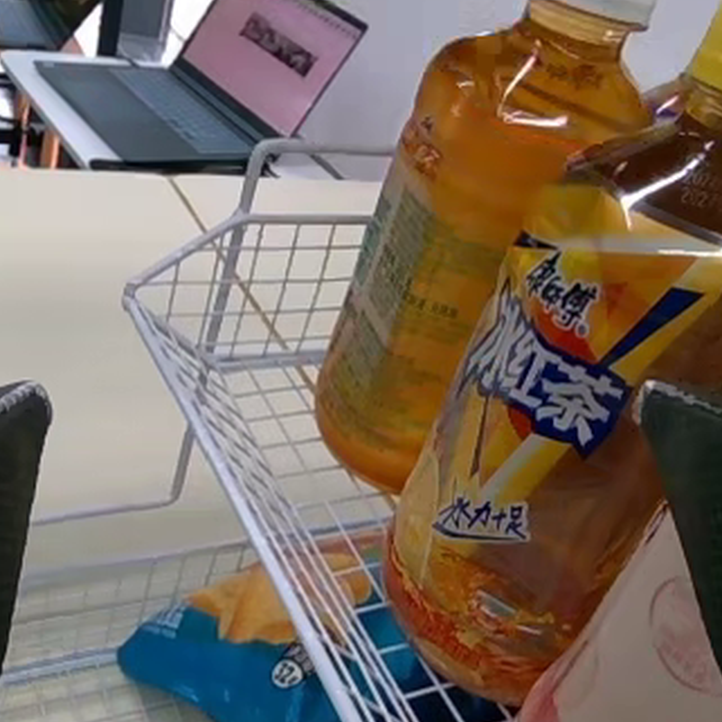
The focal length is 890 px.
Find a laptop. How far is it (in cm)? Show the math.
Pixel: (271, 43)
Edges: (99, 134), (340, 11)
Size in the image = sqrt((340 - 99)**2 + (134 - 11)**2) = 271 px
True size ~ 38.4 cm
Distance from the camera = focal length * true size / size in the image = 890 * 38.4 / 271 = 126.1 cm
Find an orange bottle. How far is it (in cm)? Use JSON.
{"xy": [511, 100], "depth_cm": 20.7}
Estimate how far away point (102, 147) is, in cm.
109.3
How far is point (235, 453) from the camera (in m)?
0.242
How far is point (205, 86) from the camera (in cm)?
133.8
